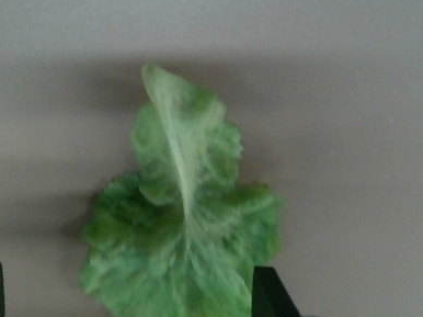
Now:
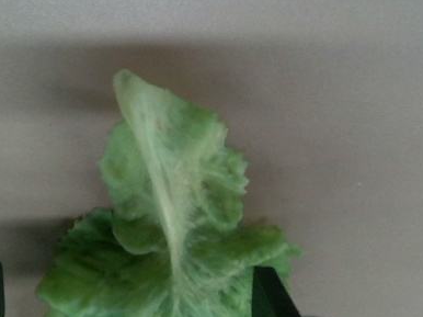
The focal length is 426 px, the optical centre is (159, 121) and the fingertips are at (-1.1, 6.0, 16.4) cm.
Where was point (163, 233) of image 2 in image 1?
[178, 187]
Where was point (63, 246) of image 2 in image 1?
[100, 201]
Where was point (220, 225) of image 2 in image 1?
[221, 181]
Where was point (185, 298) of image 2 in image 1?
[195, 240]
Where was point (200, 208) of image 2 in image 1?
[205, 168]
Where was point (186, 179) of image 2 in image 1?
[195, 144]
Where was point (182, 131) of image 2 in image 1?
[191, 107]
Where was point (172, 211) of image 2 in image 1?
[184, 169]
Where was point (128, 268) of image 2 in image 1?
[151, 217]
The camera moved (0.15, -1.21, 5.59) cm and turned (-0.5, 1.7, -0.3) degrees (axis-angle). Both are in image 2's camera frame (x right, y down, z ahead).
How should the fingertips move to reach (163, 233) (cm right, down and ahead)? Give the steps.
In image 1: (178, 187)
Lens distortion: small
With the camera's turn undone = (178, 187) rotated by (0.5, -1.7, 0.3) degrees = (165, 183)
Parallax in y = 183 - 233 = -50 px
Pixels from centre = 183 - 121 = 62 px
Depth = (focal length * move down - pixels from centre * move ahead) / parallax = (426 * (-1.21) - 62 * 5.59) / (-50) = (-515.46 - 346.58) / (-50) = -862.04 / (-50) = 17.2 cm
Right of the camera = (x - centre x) * depth / focal length = (163 - 159) * 17.2 / 426 = 0.2 cm
Down from the camera = (y - centre y) * depth / focal length = (233 - 121) * 17.2 / 426 = 4.5 cm
From the fingertips = (right, down, depth) - fingertips = (0.2, 4.5, 17.2) - (-1.1, 6.0, 16.4) = (1.3, -1.5, 0.8) cm
Would the fingertips close on that exact spot? maybe
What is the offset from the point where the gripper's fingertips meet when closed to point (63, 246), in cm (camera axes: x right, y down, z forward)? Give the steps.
In image 1: (100, 201)
Lens distortion: small
With the camera's turn undone = (100, 201) rotated by (0.5, -1.7, 0.3) degrees = (87, 197)
Parallax in y = 197 - 246 = -49 px
Pixels from centre = 197 - 121 = 76 px
Depth = (focal length * move down - pixels from centre * move ahead) / parallax = (426 * (-1.21) - 76 * 5.59) / (-49) = (-515.46 - 424.84) / (-49) = -940.3 / (-49) = 19.2 cm
Right of the camera = (x - centre x) * depth / focal length = (63 - 159) * 19.2 / 426 = -4.3 cm
Down from the camera = (y - centre y) * depth / focal length = (246 - 121) * 19.2 / 426 = 5.6 cm
From the fingertips = (right, down, depth) - fingertips = (-4.3, 5.6, 19.2) - (-1.1, 6.0, 16.4) = (-3.2, -0.4, 2.8) cm
Would the fingertips close on that exact spot? no
